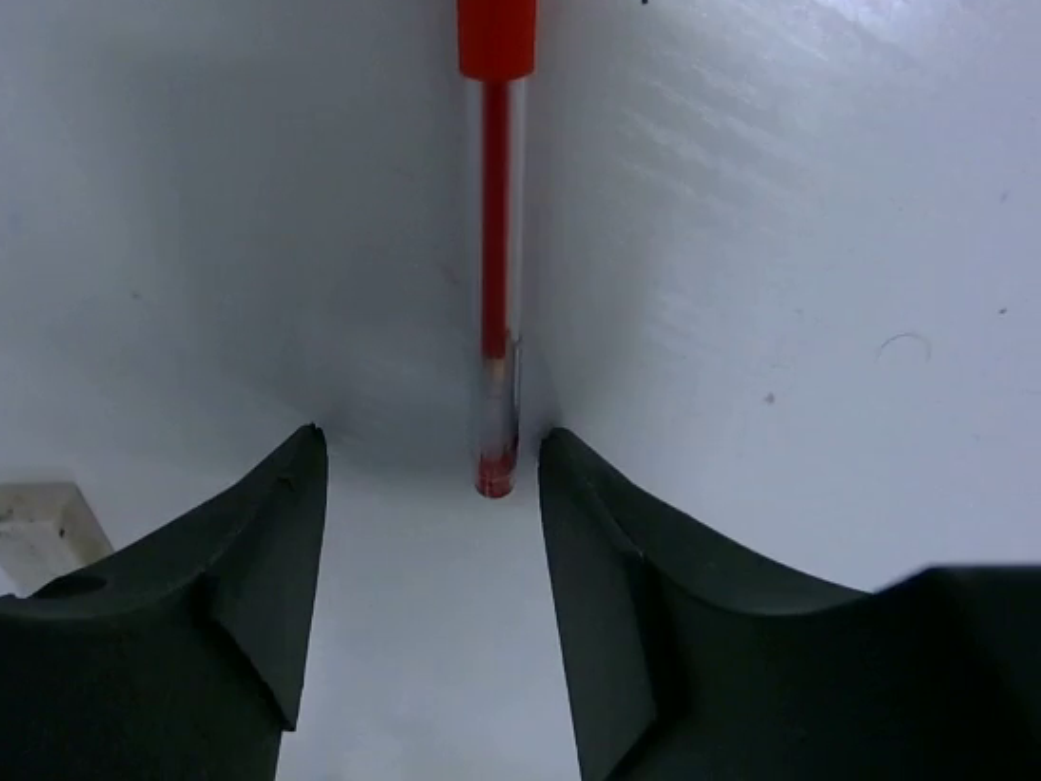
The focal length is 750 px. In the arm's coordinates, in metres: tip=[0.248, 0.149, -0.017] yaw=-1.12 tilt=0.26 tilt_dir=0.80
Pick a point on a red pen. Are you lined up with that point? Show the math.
Red pen: at (496, 154)
Where the gripper would land: (432, 442)
Offset right in the image ~ 0.011 m
Offset up in the image ~ 0.061 m
Image right, in the arm's axes = (cos(yaw), sin(yaw)) = (cos(-1.12), sin(-1.12)) = (0.436, -0.900)
Image up, in the arm's axes = (-sin(yaw), cos(yaw)) = (0.900, 0.436)
Move = offset right * image right + offset up * image up = 0.011 * (0.436, -0.900) + 0.061 * (0.900, 0.436) = (0.060, 0.017) m
Goal = tip + move = (0.248, 0.149) + (0.060, 0.017) = (0.308, 0.166) m
Distance to move = sqrt(0.060**2 + 0.017**2) = 0.062 m
Lined up (within 0.02 m)? 0.062 >= 0.02, so no
